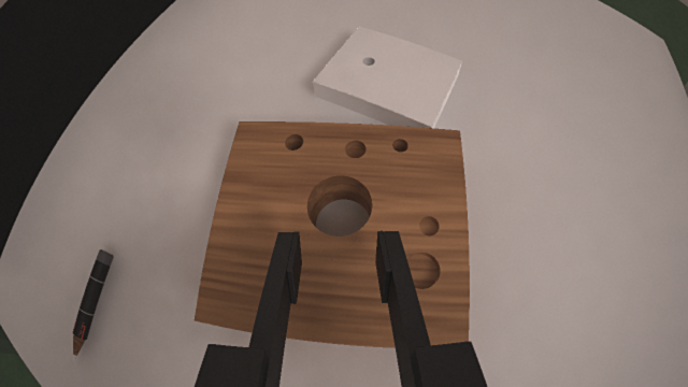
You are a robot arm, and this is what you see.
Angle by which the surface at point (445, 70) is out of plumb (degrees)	90
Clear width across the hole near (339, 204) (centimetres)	3.7
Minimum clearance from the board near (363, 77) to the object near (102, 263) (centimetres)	21.1
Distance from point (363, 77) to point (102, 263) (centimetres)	25.3
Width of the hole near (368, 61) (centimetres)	1.0
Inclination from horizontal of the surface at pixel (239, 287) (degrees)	0
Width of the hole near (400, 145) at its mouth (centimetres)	1.0
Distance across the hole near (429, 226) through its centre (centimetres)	1.1
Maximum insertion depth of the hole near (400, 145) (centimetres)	1.1
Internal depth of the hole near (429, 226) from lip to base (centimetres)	0.5
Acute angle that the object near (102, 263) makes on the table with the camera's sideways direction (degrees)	73
